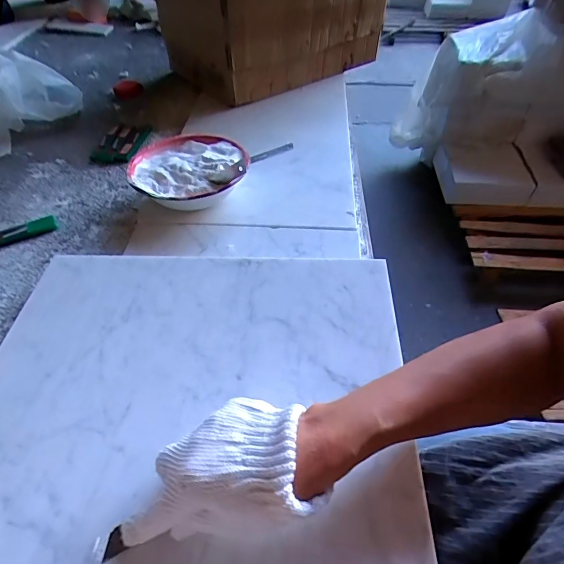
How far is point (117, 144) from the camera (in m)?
0.693
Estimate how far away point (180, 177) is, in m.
0.534
